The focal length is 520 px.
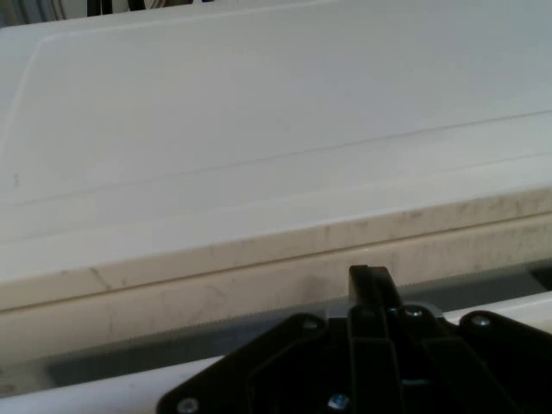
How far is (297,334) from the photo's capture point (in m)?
0.127

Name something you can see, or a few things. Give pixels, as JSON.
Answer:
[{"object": "white handle bar", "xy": [512, 306]}]

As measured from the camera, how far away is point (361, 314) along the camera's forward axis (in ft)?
0.440

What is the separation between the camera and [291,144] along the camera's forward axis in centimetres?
26.3

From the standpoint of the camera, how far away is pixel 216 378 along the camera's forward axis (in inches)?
4.31

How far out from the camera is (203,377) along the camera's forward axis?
11.0 cm
